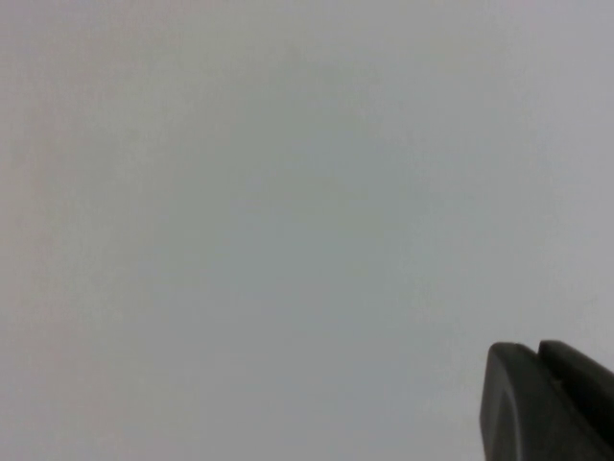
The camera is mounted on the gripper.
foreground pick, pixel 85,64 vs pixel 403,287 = Pixel 85,64.
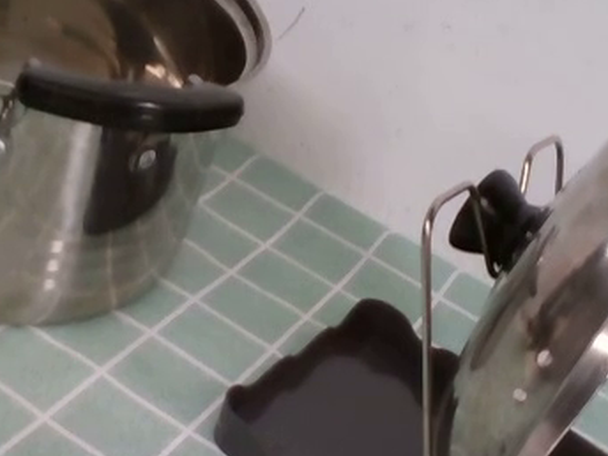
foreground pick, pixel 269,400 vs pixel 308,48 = Pixel 269,400.
